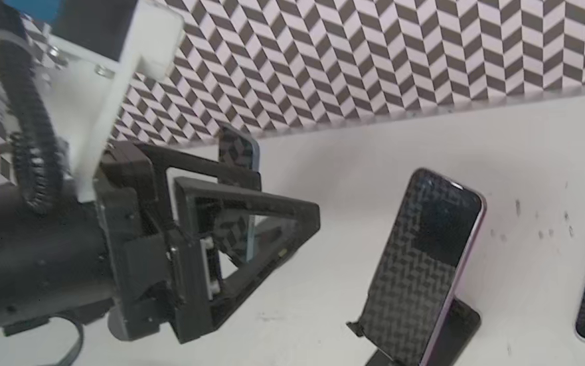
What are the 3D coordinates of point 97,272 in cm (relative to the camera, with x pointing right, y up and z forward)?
(-8.3, -3.7, 21.0)

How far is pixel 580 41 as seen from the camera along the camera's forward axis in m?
0.487

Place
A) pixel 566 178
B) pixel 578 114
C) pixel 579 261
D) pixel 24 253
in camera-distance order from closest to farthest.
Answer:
pixel 24 253
pixel 579 261
pixel 566 178
pixel 578 114

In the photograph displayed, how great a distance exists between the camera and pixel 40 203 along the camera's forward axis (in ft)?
0.662

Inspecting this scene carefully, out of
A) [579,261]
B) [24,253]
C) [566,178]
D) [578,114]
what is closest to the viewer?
[24,253]

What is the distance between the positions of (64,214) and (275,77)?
0.479m

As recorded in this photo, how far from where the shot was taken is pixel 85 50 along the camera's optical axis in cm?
20.7

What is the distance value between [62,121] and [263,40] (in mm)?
434

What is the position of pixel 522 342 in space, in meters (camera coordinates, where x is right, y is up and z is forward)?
(0.220, -0.142, 0.392)

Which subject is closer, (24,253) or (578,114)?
(24,253)

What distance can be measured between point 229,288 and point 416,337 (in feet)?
0.604

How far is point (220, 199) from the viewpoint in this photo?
21.8 cm

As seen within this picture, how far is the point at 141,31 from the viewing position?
0.703ft

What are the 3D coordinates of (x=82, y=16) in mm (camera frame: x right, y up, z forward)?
(-85, 65, 205)

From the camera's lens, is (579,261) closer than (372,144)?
Yes

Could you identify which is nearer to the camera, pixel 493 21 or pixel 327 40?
pixel 493 21

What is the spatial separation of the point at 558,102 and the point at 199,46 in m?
0.491

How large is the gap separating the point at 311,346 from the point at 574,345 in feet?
0.853

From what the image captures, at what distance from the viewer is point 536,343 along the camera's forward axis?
1.267ft

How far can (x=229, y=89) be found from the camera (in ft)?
2.286

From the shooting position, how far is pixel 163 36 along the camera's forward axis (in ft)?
0.713

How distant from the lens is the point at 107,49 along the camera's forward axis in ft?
0.691

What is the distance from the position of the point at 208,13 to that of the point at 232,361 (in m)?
0.403
